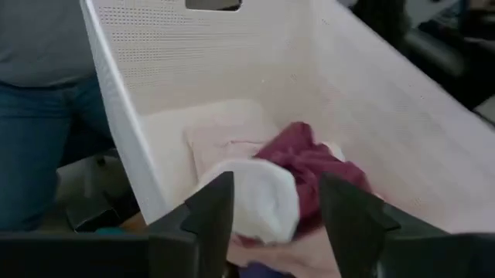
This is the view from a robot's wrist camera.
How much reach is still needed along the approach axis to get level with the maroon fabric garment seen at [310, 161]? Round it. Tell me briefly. Around 13 cm forward.
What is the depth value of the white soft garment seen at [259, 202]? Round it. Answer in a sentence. It's roughly 21 cm from the lens.
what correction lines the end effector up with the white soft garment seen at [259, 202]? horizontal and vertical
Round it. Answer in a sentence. You'd go 0 cm to the left and 6 cm down.
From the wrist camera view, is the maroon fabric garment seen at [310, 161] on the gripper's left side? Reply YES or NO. NO
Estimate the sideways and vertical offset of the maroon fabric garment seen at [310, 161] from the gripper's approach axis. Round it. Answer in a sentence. To center the maroon fabric garment seen at [310, 161] on the tool axis, the gripper moves 5 cm to the right and 5 cm down.
